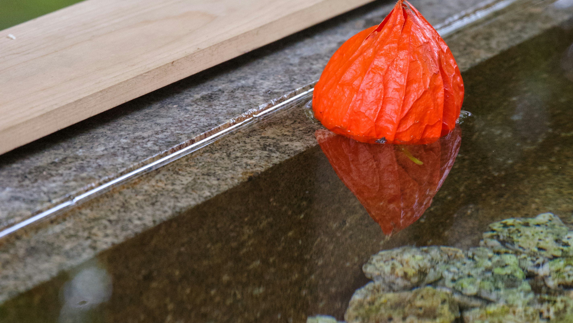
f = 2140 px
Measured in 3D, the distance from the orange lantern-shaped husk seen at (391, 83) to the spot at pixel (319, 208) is six centimetres.
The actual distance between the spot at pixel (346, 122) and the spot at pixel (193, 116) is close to six centimetres.
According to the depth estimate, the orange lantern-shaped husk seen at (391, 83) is seventy-seven centimetres from the camera.
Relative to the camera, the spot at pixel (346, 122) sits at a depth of seventy-seven centimetres.
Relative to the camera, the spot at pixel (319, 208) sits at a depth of seventy-two centimetres.
